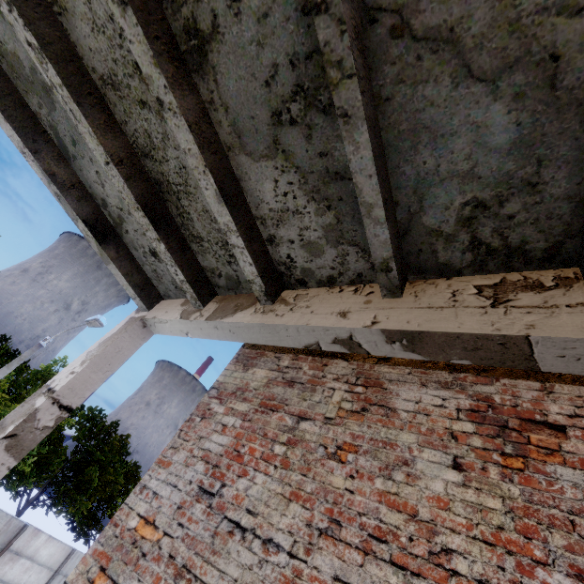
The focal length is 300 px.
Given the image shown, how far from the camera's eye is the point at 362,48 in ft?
5.90

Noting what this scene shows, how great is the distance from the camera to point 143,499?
2.64 metres

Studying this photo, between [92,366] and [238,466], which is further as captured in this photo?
[92,366]

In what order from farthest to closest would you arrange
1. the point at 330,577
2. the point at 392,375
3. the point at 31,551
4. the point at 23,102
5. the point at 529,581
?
1. the point at 31,551
2. the point at 23,102
3. the point at 392,375
4. the point at 330,577
5. the point at 529,581

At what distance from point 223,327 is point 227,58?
2335mm

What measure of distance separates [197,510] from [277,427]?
88 centimetres

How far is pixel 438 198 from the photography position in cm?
219

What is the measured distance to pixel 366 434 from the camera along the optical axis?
2.43 meters

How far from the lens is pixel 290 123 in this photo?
2253mm

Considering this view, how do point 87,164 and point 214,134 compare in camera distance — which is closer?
point 214,134

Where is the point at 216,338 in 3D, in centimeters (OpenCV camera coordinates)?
(-88, 54, 347)

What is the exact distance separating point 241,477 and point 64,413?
2219mm

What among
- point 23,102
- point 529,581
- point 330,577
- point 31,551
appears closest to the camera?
point 529,581

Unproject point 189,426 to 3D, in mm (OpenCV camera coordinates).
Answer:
(-1090, 1429, 3159)

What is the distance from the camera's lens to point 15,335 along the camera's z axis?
61704mm

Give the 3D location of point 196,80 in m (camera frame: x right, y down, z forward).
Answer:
(-0.73, -1.63, 2.32)

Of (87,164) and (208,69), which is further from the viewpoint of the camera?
(87,164)

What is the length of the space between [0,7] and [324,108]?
255 cm

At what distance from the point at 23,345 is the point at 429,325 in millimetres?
84659

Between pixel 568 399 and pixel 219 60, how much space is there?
3.47 m

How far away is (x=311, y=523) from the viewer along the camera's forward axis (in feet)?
6.72

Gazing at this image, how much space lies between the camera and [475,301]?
216cm

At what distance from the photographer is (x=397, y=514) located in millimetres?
1924
